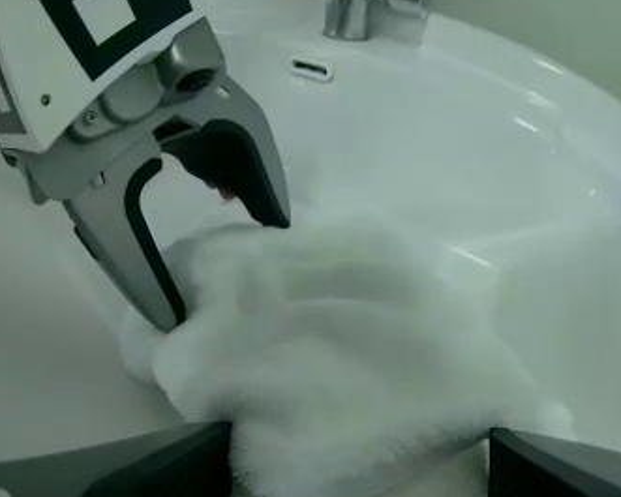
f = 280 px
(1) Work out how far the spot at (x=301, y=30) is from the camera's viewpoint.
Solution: Around 0.283m
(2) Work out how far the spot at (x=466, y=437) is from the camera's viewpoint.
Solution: Around 0.080m
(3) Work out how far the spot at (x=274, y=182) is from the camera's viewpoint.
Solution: Around 0.179m
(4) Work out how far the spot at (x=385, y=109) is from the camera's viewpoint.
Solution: Around 0.235m
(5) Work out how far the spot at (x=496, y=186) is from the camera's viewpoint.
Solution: Around 0.206m
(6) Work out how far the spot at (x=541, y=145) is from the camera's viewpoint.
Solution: Around 0.176m
